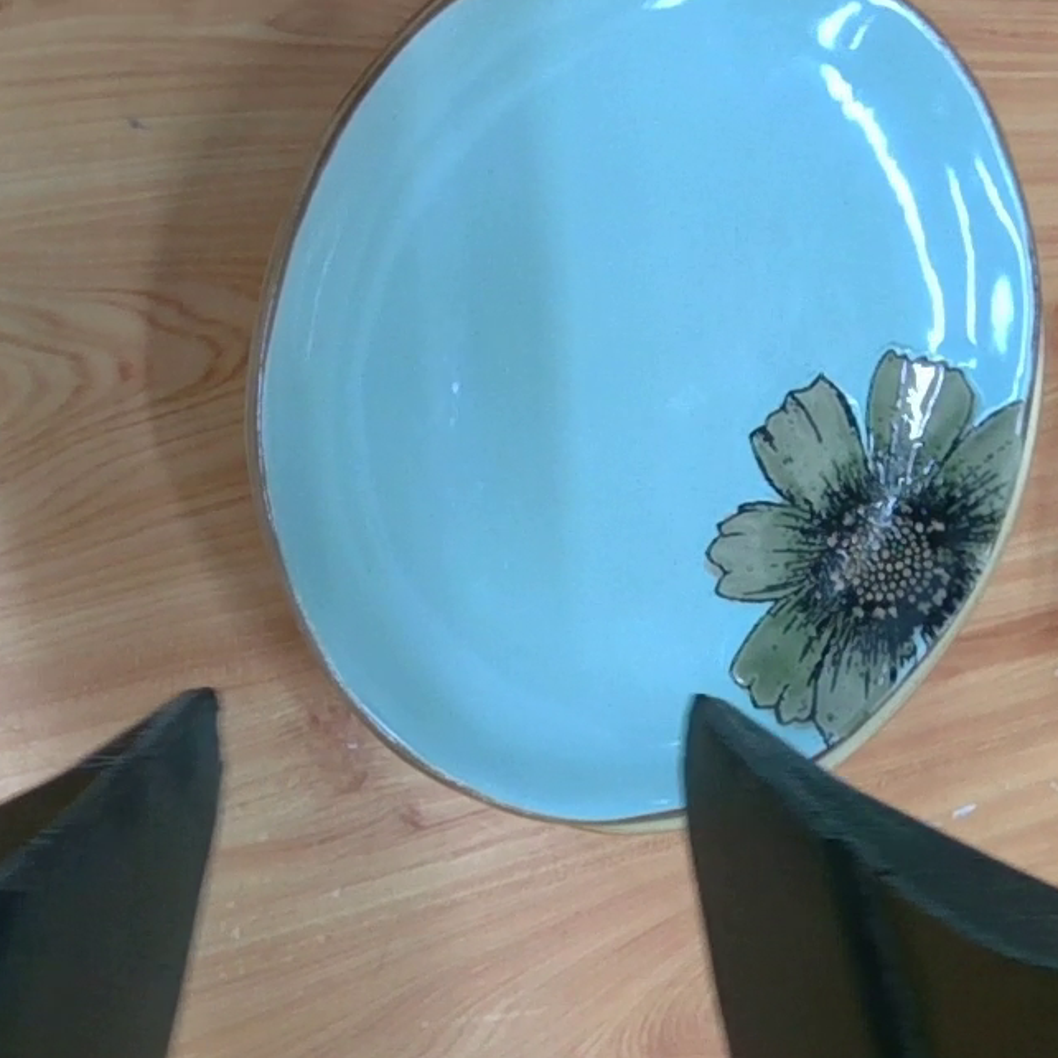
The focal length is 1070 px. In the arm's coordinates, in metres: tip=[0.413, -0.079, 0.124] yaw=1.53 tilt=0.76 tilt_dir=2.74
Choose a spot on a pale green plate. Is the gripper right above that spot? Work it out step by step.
Pale green plate: at (627, 381)
Where the gripper would land: (341, 623)
Error right in the image ≈ 0.072 m
Error up in the image ≈ 0.049 m
Image right, in the arm's axes = (cos(yaw), sin(yaw)) = (cos(1.53), sin(1.53)) = (0.041, 0.999)
Image up, in the arm's axes = (-sin(yaw), cos(yaw)) = (-0.999, 0.041)
Move = error right · image right + error up · image up = 0.072 · (0.041, 0.999) + 0.049 · (-0.999, 0.041) = (-0.046, 0.074) m
Goal = tip + move = (0.413, -0.079) + (-0.046, 0.074) = (0.367, -0.005) m
Length of the move = √((-0.046)² + 0.074²) = 0.087 m
Lined up (within 0.02 m)? 0.087 ≥ 0.02, so no
